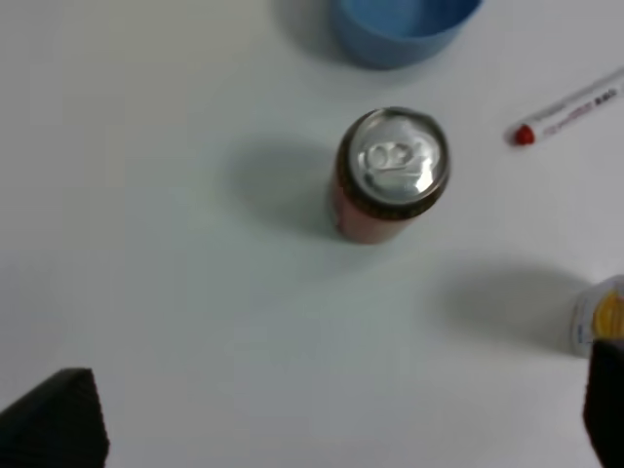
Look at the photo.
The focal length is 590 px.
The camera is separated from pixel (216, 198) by 42.4 centimeters.
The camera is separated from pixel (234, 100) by 44.2 centimeters.
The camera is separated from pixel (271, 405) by 39.2 centimeters.
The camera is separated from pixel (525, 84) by 45.7 centimeters.
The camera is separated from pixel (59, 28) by 45.0 centimeters.
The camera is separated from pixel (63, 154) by 42.6 centimeters.
